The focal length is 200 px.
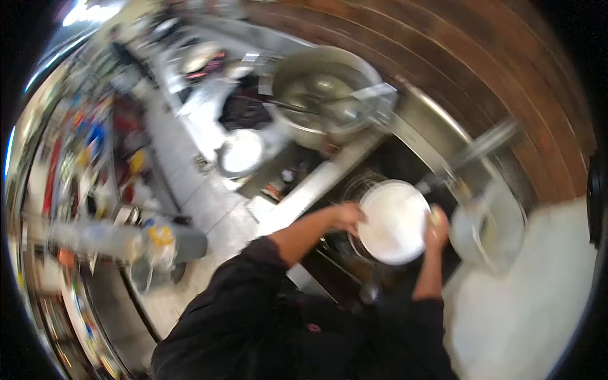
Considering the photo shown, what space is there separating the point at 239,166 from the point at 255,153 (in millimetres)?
81

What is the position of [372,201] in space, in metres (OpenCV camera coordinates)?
(0.188, 0.005, 0.519)

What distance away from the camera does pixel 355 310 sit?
0.811 m

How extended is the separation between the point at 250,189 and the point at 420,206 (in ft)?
2.277

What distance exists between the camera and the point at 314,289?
0.536 m

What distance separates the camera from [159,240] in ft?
3.472

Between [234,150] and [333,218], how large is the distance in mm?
471

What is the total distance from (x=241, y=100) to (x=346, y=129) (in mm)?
595

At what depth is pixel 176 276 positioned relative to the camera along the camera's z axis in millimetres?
1516

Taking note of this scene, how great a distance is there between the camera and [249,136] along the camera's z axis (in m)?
0.692

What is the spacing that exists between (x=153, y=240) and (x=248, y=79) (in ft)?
3.993

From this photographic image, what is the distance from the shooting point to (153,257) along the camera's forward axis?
105.6 centimetres

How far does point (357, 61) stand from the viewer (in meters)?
0.493

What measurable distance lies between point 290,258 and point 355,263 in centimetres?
50.2

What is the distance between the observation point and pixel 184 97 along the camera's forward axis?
0.899m

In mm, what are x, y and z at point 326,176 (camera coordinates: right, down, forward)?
(68, -73, 596)

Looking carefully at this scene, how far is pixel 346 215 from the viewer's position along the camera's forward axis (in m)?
0.494

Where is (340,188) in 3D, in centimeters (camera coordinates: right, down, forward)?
(14.9, -4.9, 81.1)
